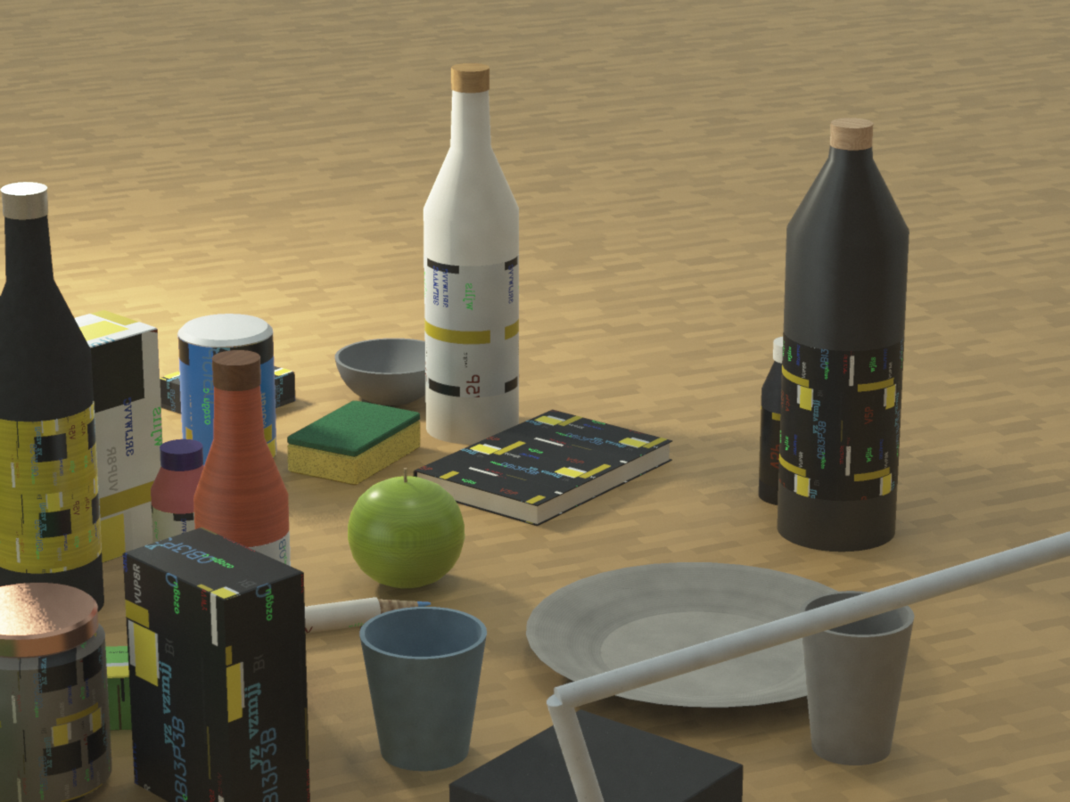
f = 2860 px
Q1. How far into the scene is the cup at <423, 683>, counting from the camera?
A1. 5.7ft

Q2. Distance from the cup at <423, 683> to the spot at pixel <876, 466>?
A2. 1.6ft

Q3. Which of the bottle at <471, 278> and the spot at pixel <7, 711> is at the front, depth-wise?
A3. the spot at pixel <7, 711>

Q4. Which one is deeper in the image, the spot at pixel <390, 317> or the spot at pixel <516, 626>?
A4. the spot at pixel <390, 317>

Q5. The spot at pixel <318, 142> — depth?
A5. 10.6ft

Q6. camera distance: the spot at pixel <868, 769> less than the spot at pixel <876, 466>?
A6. yes

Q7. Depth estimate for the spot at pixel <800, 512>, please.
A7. 6.9ft

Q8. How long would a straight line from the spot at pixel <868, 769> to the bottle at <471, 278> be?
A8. 2.1ft

